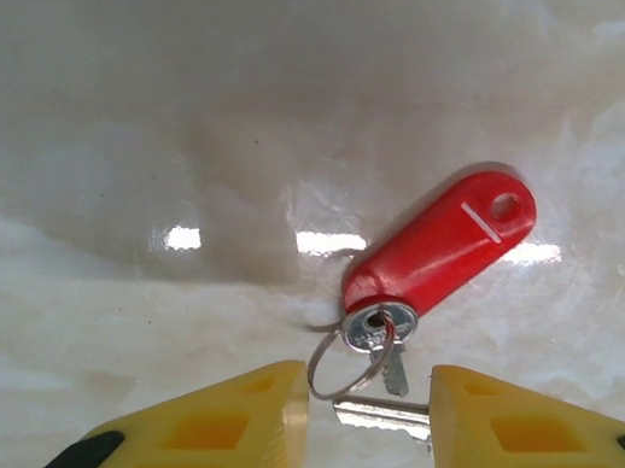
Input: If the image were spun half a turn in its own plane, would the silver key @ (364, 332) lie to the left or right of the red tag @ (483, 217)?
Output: right
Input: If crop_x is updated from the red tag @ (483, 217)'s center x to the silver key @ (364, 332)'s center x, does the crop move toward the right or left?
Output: left
